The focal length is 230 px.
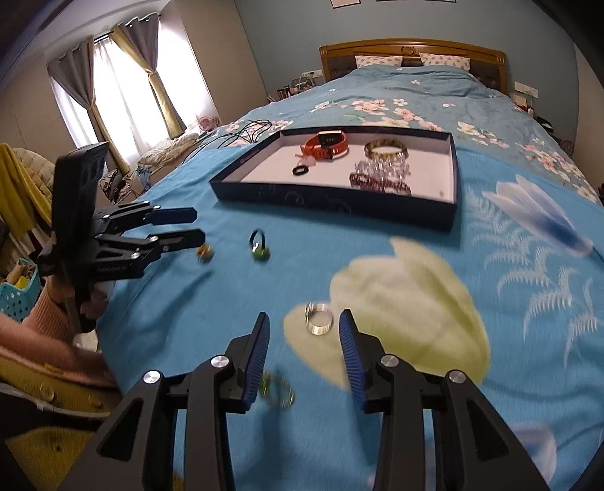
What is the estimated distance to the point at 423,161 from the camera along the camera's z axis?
25.2cm

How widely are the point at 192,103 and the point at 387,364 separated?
2982mm

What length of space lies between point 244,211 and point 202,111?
2.713 m

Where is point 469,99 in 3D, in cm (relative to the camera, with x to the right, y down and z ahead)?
(90.0, -87.4, 77.1)

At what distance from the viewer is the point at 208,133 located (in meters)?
2.114

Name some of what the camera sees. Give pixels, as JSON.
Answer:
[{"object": "silver ring", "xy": [319, 318]}]

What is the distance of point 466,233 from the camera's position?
0.540 ft

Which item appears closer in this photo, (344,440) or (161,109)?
(344,440)

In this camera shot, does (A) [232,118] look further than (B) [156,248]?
Yes

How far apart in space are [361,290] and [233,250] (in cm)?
13.2

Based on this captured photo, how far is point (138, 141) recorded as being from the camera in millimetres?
1748

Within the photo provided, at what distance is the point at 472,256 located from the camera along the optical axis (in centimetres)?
14.8

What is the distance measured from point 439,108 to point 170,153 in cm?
218.6

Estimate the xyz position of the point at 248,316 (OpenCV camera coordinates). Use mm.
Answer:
(-41, 41, 168)

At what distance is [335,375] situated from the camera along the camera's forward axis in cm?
12.3

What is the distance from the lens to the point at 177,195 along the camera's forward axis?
37.2 cm

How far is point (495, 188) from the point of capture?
18.9 centimetres

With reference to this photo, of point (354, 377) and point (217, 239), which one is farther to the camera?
point (217, 239)
